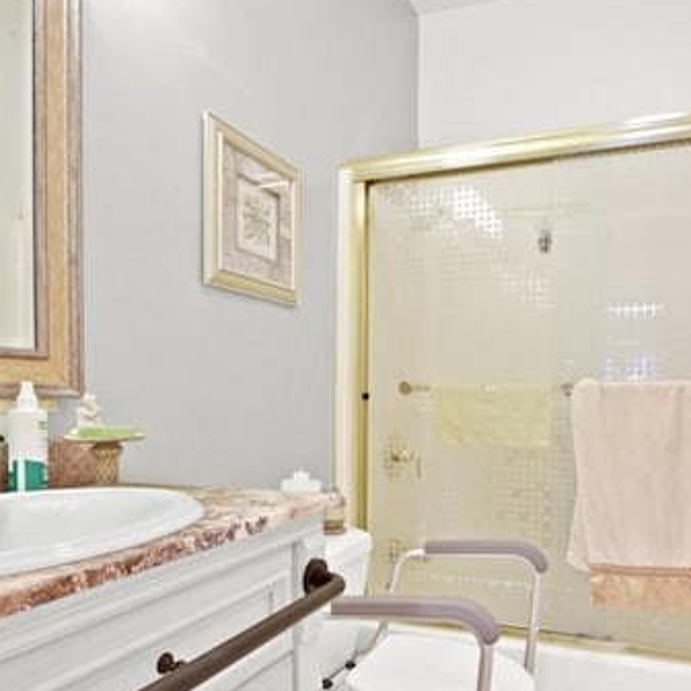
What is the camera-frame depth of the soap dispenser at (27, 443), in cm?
90.0
